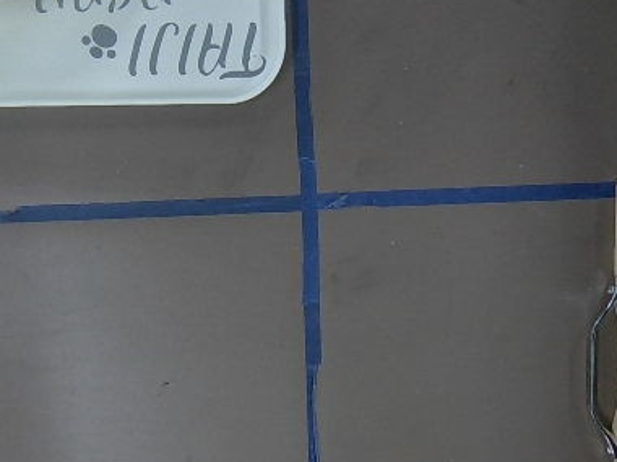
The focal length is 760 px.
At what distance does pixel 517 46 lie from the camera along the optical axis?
1.505 ft

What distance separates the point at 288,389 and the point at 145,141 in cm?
17.5

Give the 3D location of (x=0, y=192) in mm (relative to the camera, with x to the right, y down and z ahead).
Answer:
(-183, -23, 455)

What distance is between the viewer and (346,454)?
1.548 feet

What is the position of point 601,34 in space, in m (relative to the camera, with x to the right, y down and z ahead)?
(0.175, -0.117, 0.459)

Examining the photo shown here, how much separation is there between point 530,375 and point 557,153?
0.139m

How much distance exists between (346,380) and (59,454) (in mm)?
187

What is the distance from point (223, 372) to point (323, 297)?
0.078 metres

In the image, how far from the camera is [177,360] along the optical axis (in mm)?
466

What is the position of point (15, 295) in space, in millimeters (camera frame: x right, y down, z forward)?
(-178, 40, 458)

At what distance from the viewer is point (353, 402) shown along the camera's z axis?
1.542ft

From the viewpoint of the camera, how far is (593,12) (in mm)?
458

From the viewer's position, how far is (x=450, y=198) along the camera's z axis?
46.3cm

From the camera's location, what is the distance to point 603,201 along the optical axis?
0.464 m

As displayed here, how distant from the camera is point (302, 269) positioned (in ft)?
1.524

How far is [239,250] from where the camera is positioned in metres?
0.463

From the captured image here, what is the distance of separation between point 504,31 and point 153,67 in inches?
8.21

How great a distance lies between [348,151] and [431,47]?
7.8 centimetres
